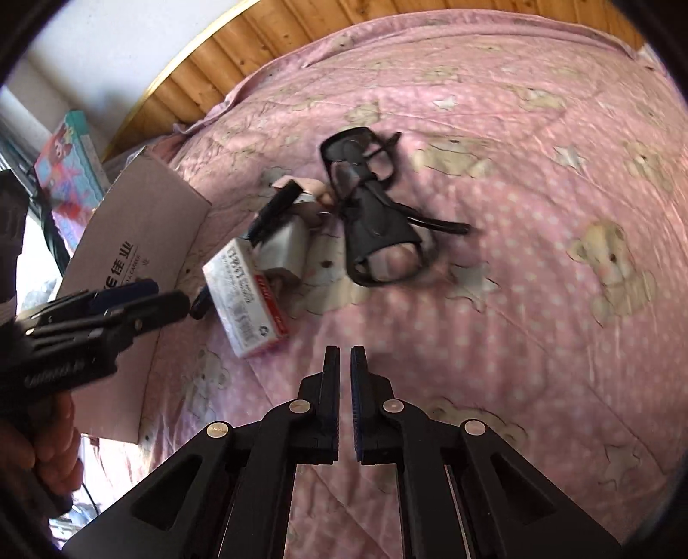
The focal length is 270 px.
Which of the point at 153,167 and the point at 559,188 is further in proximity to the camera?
the point at 153,167

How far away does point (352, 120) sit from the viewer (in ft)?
0.773

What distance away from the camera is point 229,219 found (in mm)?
254

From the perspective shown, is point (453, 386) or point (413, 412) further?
point (453, 386)

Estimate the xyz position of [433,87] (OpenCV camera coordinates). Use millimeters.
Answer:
(98, -208, 209)

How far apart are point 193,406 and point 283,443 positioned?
155 mm

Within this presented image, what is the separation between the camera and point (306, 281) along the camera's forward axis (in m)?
0.170

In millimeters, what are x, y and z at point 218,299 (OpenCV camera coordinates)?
(-79, 9, 160)

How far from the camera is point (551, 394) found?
8.2 cm

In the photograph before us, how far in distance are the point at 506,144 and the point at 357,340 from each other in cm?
17.0

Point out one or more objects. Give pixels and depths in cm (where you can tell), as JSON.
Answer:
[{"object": "glasses", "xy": [374, 214]}, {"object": "white charger", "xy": [285, 249], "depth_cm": 16.5}, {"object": "staple box", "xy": [247, 296], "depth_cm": 15.1}]

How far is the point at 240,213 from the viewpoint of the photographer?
0.249 meters

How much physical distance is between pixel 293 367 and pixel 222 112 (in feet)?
2.082

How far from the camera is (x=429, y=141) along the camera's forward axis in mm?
168

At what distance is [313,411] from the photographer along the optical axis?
78mm

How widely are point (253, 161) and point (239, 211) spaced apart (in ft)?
0.286

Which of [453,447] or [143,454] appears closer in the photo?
[453,447]

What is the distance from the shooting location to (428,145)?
0.542 feet
